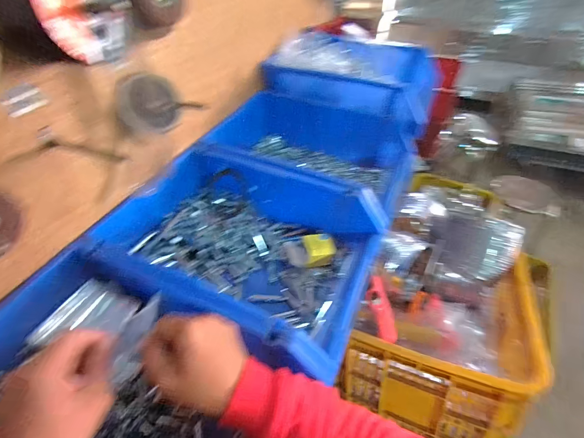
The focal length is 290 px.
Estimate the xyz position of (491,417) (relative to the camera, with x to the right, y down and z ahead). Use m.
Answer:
(0.337, 0.336, 0.495)

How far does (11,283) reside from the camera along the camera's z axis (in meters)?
0.407

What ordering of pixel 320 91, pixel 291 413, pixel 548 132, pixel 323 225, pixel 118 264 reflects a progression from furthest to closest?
pixel 548 132 → pixel 320 91 → pixel 323 225 → pixel 118 264 → pixel 291 413

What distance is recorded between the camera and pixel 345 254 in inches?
23.69

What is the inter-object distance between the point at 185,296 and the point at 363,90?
0.641 m

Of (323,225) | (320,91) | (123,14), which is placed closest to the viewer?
(123,14)

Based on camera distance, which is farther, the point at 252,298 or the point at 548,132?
the point at 548,132

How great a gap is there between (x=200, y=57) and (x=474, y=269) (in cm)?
77.4

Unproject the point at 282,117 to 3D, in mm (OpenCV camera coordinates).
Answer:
(-27, -279, 804)

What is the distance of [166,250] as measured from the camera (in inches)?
22.80

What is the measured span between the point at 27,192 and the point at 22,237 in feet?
0.211

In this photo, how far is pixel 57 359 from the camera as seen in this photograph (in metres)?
0.263

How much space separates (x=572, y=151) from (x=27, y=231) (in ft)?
8.817

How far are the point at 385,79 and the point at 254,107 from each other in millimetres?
405

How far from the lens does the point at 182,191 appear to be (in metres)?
0.619

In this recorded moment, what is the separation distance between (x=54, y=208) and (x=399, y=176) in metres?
0.721

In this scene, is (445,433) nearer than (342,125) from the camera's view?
Yes

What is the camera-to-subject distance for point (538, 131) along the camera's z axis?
1974 mm

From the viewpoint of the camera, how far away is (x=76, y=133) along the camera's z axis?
42.8 cm

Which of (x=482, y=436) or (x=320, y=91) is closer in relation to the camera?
(x=482, y=436)

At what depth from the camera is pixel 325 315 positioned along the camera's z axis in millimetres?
525

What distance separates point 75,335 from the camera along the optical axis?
0.905ft

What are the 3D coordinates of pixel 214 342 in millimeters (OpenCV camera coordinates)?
(-82, 131, 311)
